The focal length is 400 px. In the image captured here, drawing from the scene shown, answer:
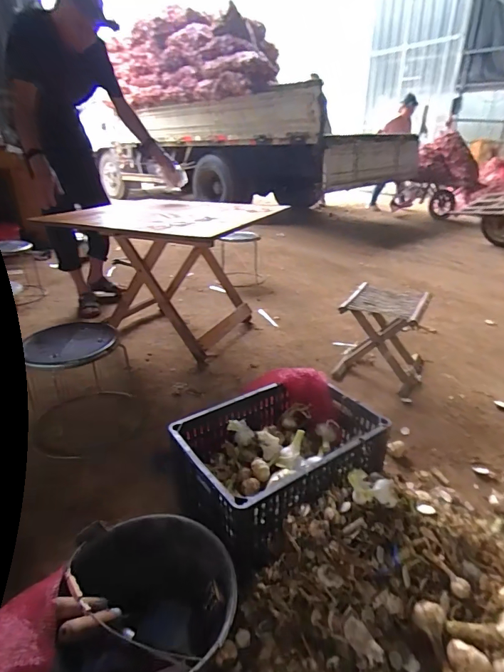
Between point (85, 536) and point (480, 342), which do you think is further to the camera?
point (480, 342)

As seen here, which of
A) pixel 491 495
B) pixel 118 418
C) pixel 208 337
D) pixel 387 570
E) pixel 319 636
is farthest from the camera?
pixel 208 337

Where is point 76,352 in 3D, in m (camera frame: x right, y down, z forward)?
(-0.478, 0.044, 1.091)

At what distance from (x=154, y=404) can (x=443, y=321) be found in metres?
1.508

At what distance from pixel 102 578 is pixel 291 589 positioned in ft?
1.091

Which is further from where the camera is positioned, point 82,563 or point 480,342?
point 480,342

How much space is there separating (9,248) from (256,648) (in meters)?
2.300

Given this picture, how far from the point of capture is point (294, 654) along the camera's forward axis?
2.212 feet

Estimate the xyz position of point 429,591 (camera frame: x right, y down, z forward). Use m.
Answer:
(0.336, 0.483, 0.758)

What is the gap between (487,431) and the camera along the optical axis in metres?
1.250

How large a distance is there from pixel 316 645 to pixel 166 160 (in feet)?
6.392

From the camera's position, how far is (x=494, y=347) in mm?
1819

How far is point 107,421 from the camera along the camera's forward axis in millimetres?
1331

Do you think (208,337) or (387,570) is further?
(208,337)

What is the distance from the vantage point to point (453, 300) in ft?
7.680

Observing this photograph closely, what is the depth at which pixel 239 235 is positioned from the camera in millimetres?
2510

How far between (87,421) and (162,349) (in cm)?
51.3

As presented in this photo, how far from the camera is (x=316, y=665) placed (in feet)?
2.171

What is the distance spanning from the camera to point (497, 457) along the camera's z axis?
3.779 ft

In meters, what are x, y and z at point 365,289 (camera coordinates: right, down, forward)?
(0.449, -0.184, 1.584)

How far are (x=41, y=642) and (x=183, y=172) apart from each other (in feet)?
6.243

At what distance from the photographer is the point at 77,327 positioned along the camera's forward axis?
4.033ft

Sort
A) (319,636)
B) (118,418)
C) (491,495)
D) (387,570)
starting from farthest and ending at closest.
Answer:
(118,418) > (491,495) > (387,570) > (319,636)
